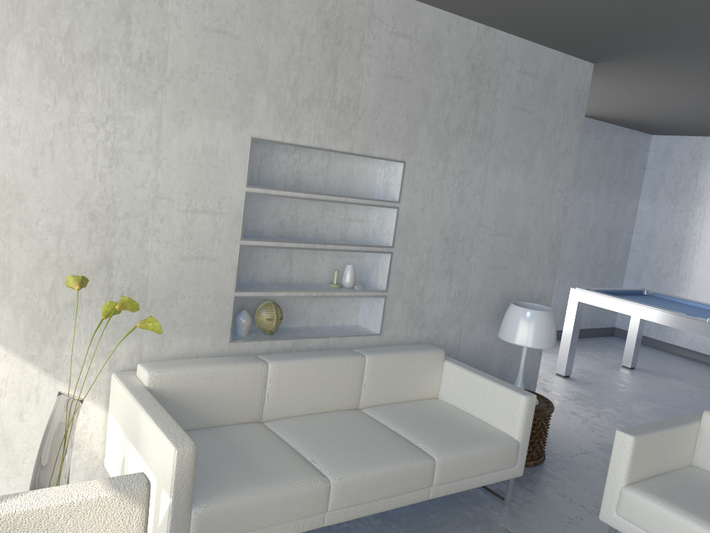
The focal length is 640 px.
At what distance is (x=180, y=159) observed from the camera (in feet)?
9.16

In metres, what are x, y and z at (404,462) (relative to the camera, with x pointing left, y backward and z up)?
(-0.22, -2.77, -0.85)

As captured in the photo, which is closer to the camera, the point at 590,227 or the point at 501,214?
the point at 501,214

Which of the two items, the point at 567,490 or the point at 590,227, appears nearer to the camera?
the point at 567,490

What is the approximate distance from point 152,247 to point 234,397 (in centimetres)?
76

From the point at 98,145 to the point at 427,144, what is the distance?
1.76 metres

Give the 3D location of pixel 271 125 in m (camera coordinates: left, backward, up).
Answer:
(0.39, -3.01, 0.66)

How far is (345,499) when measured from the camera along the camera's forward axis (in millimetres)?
2587

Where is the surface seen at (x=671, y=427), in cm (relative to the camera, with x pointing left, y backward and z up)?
(-149, -300, -76)

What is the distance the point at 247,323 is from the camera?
3.22 meters

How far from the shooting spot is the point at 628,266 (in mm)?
7875

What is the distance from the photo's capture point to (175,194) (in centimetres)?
281

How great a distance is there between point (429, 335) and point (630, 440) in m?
1.35

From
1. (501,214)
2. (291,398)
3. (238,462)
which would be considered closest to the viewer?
(238,462)

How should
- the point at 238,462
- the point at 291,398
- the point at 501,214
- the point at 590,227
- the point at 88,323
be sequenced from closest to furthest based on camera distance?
1. the point at 238,462
2. the point at 88,323
3. the point at 291,398
4. the point at 501,214
5. the point at 590,227

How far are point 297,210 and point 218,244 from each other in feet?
1.94

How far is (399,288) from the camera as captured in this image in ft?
12.0

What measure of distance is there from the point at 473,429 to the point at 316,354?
88 centimetres

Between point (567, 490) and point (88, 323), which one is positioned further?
point (567, 490)

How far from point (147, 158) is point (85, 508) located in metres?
1.47

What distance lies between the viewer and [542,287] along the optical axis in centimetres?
440

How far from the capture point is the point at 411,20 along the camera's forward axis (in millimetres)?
3347

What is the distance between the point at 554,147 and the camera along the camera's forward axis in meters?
4.19
